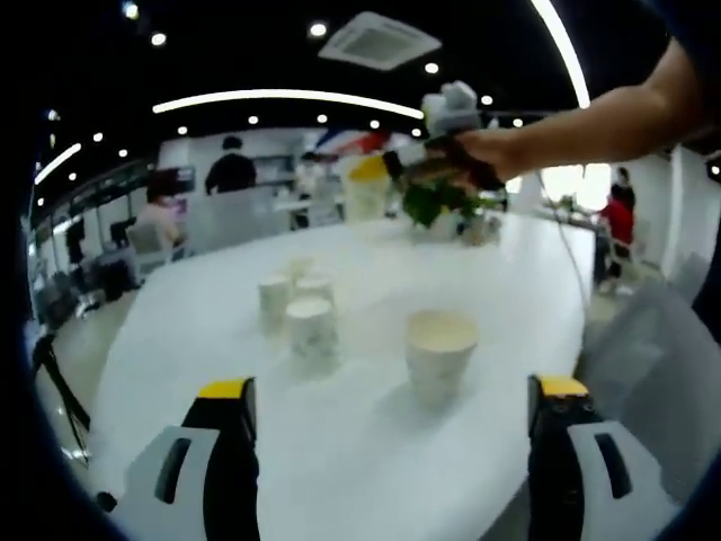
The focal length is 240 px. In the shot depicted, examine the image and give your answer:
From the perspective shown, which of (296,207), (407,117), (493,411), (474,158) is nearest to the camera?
(493,411)

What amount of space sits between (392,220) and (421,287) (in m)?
0.903

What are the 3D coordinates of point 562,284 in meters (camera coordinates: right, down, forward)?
(0.447, 0.018, 0.484)

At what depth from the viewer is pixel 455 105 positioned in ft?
0.777

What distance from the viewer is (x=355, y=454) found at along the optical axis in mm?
172

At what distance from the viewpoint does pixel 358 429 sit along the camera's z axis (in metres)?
0.198

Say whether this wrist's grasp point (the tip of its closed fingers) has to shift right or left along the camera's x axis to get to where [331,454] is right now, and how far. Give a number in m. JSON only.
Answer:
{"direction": "left", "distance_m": 0.046}

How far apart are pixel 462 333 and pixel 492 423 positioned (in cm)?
10.5

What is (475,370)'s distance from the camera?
267mm

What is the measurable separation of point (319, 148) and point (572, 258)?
5.353 m

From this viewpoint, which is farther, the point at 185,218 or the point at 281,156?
the point at 281,156

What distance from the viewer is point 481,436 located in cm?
17.9

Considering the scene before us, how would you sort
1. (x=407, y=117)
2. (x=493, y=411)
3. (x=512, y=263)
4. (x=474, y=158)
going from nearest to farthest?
(x=493, y=411), (x=474, y=158), (x=512, y=263), (x=407, y=117)

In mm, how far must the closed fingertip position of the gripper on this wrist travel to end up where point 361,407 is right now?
135

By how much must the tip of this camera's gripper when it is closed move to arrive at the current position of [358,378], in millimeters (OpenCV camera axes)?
(-29, 69, 143)

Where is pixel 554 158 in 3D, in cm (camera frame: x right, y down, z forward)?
(22.7, -15.9, 23.2)

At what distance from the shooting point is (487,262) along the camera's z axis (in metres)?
0.642

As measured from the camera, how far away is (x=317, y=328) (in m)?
0.249

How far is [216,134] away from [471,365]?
5.343 meters

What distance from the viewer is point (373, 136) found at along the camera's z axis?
530.4cm

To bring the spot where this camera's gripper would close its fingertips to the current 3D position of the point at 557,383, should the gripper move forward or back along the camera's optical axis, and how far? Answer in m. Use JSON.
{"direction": "back", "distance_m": 0.044}

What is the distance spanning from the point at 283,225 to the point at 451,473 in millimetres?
2957

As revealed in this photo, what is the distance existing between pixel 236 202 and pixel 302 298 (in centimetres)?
93.7

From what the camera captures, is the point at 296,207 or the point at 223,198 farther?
the point at 296,207

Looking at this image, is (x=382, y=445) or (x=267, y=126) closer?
(x=382, y=445)

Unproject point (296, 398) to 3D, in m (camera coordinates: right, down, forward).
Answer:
(-0.099, 0.136, 0.232)

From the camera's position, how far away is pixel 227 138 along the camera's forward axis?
5.818 ft
